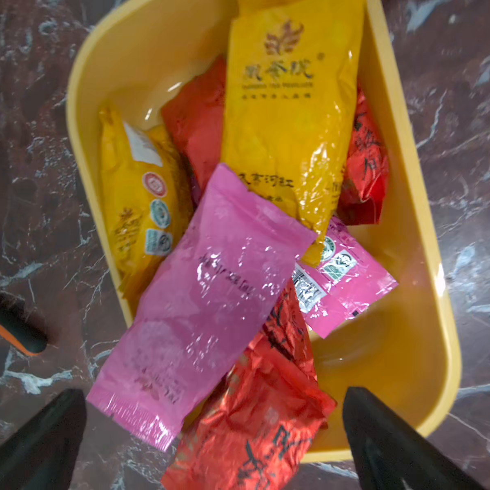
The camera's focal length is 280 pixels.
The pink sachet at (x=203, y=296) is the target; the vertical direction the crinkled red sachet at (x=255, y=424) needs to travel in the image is up.
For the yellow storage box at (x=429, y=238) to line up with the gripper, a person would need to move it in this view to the left.
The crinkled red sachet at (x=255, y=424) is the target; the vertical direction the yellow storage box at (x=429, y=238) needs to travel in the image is down.
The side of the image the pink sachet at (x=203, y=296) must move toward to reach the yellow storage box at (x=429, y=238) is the right.
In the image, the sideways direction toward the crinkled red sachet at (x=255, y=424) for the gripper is right.
